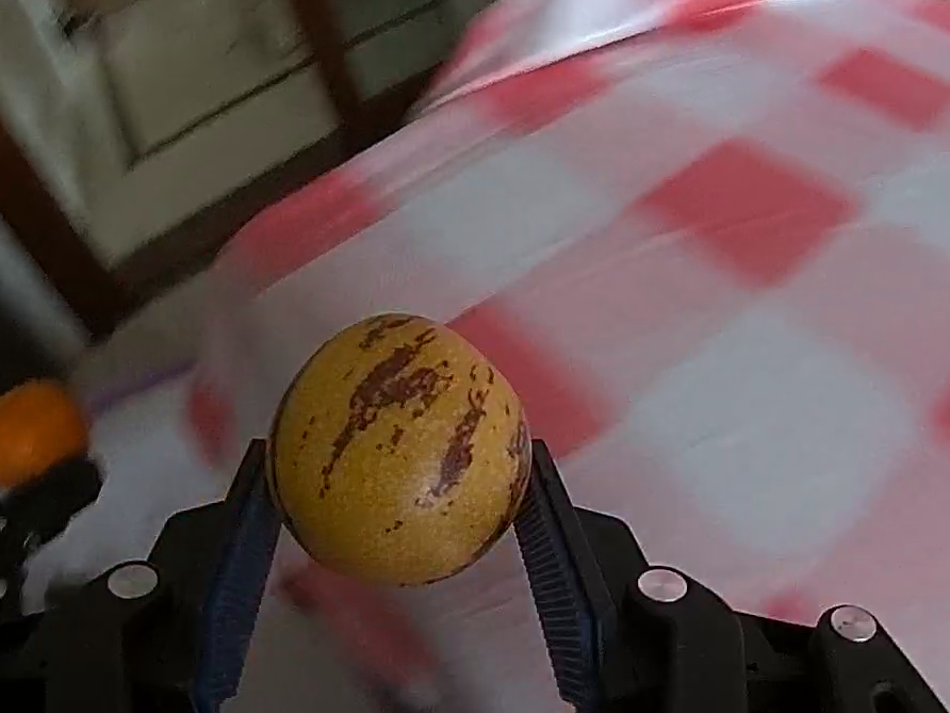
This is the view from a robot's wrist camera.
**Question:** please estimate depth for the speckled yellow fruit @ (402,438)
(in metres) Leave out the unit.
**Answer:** 0.096

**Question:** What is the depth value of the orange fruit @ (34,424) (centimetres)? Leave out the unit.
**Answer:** 18.2

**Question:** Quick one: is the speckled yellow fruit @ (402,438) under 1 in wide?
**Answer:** No.

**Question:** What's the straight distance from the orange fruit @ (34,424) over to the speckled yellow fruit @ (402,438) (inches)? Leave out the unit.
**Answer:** 5.7

